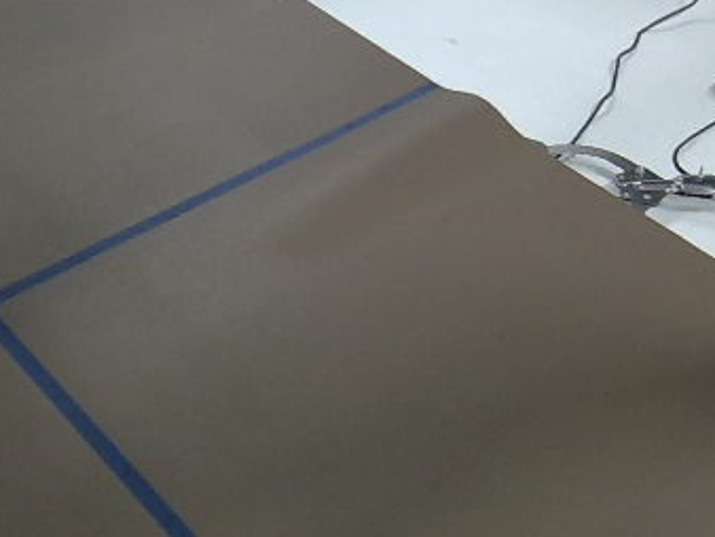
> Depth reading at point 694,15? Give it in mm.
1130
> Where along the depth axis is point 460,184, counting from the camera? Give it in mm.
708
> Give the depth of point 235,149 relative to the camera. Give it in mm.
722
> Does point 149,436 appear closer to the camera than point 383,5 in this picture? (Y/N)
Y
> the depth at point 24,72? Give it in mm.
773
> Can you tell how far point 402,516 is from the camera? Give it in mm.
504
